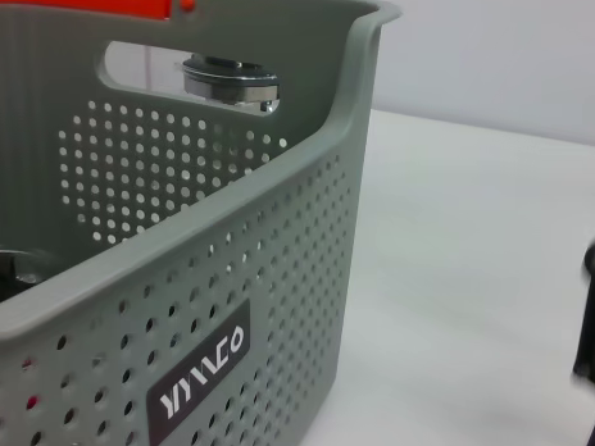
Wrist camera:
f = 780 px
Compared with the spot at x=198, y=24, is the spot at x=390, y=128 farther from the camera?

Yes

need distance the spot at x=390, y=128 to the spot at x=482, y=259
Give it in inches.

12.6 inches

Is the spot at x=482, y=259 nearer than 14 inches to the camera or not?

No

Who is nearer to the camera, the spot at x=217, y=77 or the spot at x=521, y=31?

The spot at x=217, y=77

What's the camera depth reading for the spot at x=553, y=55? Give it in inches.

32.8 inches

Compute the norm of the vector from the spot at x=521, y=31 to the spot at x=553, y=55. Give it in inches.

1.7 inches

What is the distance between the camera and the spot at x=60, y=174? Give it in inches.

17.8 inches

